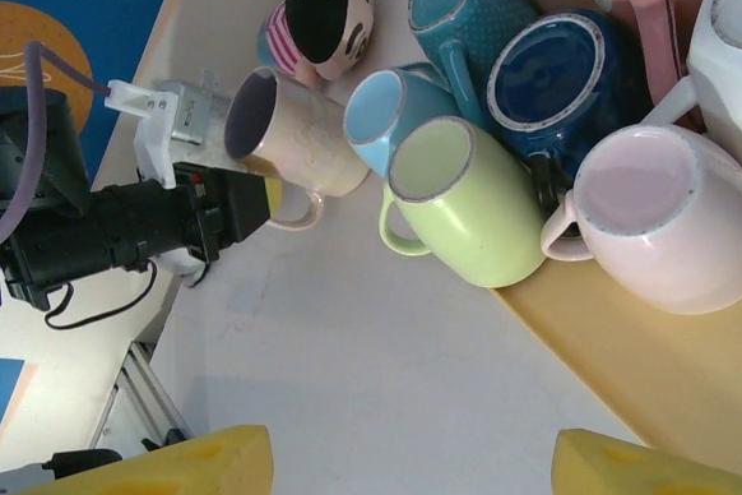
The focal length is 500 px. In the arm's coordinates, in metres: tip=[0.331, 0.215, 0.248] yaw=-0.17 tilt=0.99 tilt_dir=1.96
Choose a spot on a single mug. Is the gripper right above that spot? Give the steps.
Single mug: at (287, 132)
Where the gripper would land: (685, 442)
Error right in the picture ≈ -0.241 m
Error up in the picture ≈ 0.241 m
Picture right, in the arm's axes = (cos(yaw), sin(yaw)) = (cos(-0.17), sin(-0.17)) = (0.986, -0.169)
Picture up, in the arm's axes = (-sin(yaw), cos(yaw)) = (0.169, 0.986)
Move = error right · picture right + error up · picture up = -0.241 · (0.986, -0.169) + 0.241 · (0.169, 0.986) = (-0.197, 0.278) m
Goal = tip + move = (0.331, 0.215) + (-0.197, 0.278) = (0.134, 0.493) m
Distance to move = √((-0.197)² + 0.278²) = 0.341 m
Lined up (within 0.02 m)? 0.341 ≥ 0.02, so no
